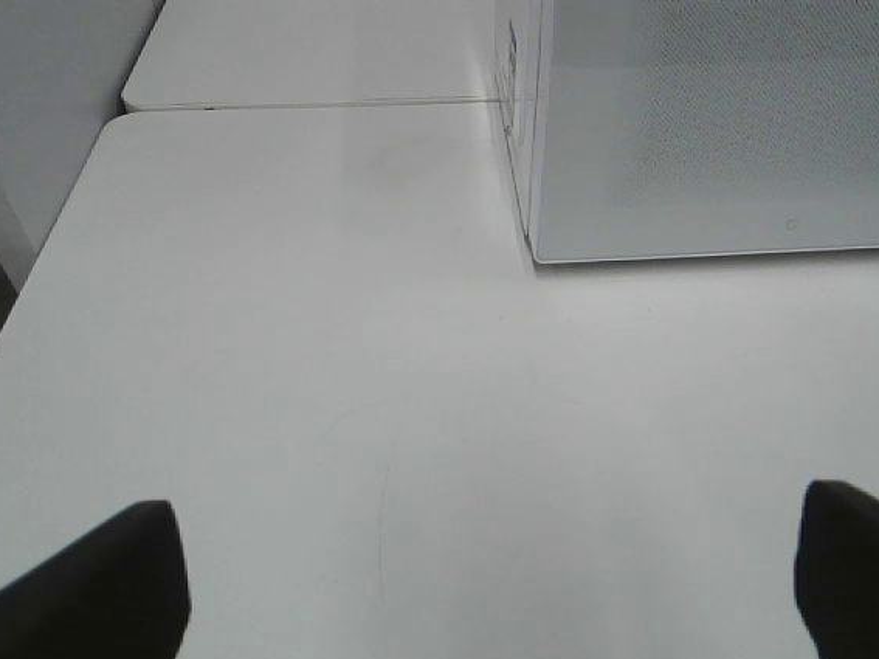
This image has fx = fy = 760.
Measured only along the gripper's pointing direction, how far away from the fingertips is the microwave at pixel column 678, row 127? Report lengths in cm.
37.9 cm

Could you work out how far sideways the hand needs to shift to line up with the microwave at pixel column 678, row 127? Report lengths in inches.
right: 4.9 in

